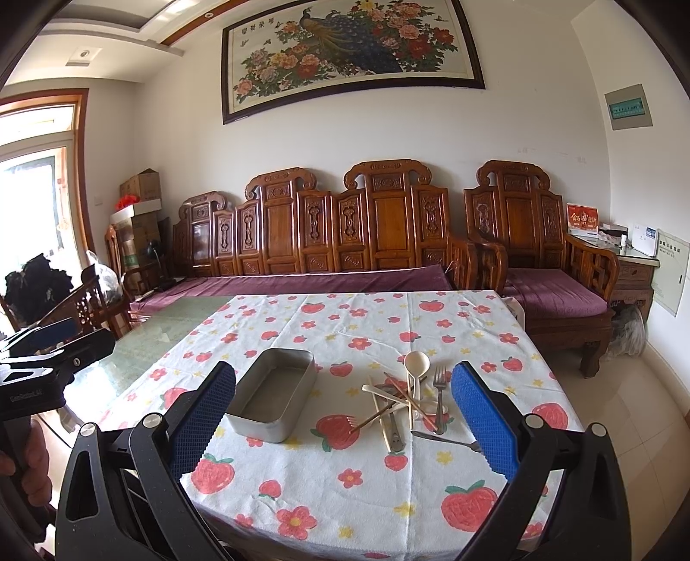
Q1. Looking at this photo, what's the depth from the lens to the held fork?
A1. Not in this picture.

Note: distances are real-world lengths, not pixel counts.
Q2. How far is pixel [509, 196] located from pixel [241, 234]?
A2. 177.8 centimetres.

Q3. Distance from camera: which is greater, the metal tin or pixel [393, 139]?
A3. Pixel [393, 139].

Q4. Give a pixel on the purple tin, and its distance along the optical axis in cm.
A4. Not in frame.

